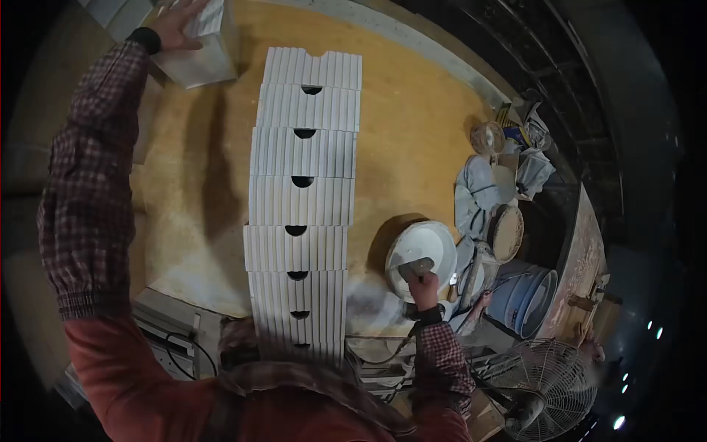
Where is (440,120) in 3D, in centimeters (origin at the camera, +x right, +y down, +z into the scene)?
(24.8, -24.2, 51.8)

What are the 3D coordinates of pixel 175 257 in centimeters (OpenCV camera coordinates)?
(-38.9, 10.2, 40.6)

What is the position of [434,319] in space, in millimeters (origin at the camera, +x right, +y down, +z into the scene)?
(185, 219, 404)

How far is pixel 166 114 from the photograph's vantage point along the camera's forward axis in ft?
1.171

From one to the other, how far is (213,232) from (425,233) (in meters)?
0.485

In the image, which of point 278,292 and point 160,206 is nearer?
point 278,292

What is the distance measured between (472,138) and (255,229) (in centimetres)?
59.8

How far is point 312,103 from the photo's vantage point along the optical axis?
27.3cm

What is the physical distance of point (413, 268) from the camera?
1.504 feet

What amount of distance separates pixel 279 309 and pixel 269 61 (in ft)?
1.150

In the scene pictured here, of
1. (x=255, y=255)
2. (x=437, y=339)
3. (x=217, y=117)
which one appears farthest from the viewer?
(x=217, y=117)

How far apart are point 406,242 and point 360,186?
6.64 inches

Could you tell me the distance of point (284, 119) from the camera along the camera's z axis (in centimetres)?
26.8

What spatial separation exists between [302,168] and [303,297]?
178 mm

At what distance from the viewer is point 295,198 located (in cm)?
28.4

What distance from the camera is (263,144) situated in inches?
10.44

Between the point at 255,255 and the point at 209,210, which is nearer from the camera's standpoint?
the point at 255,255

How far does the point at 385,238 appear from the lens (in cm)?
53.0

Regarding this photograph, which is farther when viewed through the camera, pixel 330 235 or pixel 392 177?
pixel 392 177

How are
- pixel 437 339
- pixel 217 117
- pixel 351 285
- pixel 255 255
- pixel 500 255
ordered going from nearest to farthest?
pixel 255 255, pixel 437 339, pixel 217 117, pixel 351 285, pixel 500 255

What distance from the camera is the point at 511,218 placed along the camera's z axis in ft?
1.882

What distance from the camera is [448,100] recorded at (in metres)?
0.516

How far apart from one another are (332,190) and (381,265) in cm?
30.3
